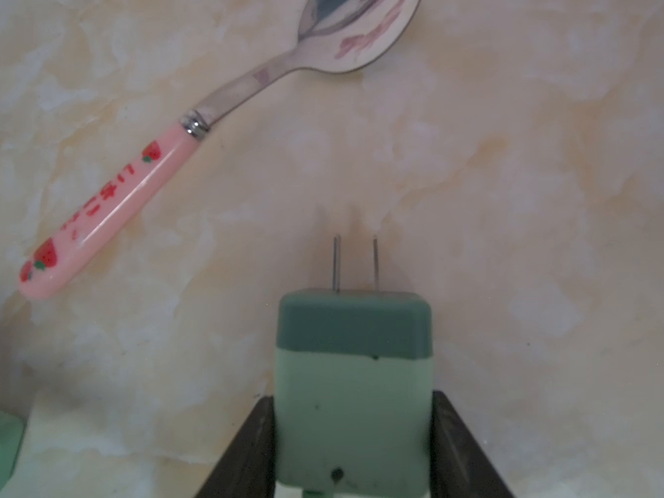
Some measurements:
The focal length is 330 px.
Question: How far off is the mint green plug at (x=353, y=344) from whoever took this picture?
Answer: approximately 8.6 centimetres

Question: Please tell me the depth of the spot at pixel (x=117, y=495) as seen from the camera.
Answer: approximately 12.2 centimetres

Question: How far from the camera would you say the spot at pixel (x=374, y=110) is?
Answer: approximately 11.7 centimetres

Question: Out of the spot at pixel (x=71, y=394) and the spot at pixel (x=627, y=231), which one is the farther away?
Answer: the spot at pixel (x=71, y=394)

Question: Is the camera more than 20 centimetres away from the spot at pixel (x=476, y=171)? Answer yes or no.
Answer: no

